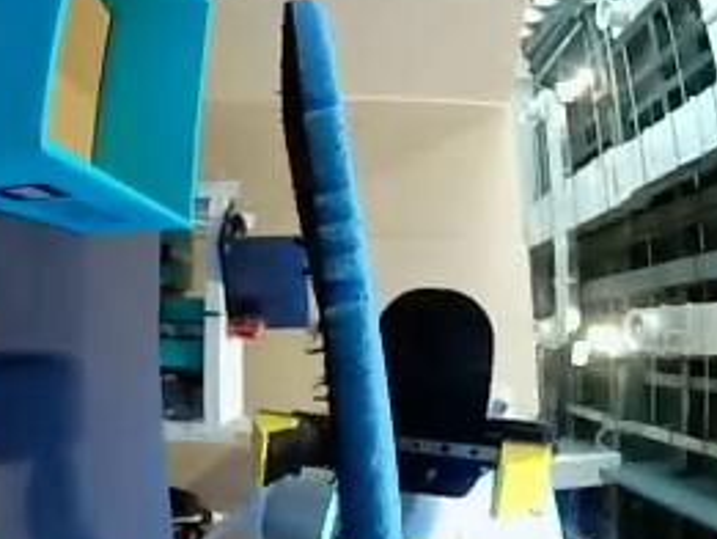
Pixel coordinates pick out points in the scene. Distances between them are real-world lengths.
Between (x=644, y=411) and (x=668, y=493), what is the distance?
1.21 m

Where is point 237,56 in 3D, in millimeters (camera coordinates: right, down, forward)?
(-566, -993, 2540)

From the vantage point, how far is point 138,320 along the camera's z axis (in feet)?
2.76

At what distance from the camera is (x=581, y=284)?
271.09 inches

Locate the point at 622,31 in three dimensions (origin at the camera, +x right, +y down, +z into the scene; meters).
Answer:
(2.902, -2.752, 5.694)

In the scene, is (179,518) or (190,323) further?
(190,323)

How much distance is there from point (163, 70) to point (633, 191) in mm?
5906

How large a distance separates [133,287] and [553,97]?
22.920 ft

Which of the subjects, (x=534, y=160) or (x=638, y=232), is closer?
(x=638, y=232)

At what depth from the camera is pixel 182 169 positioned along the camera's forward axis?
657 mm

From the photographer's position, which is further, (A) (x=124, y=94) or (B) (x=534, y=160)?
(B) (x=534, y=160)

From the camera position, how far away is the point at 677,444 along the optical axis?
5358mm

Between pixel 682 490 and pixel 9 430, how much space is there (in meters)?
6.00

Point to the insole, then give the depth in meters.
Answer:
(350, 449), 0.073 meters

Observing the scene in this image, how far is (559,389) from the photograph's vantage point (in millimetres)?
6936

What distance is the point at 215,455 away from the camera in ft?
6.97

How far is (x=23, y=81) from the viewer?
0.953ft

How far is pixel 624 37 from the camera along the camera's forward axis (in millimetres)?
5734
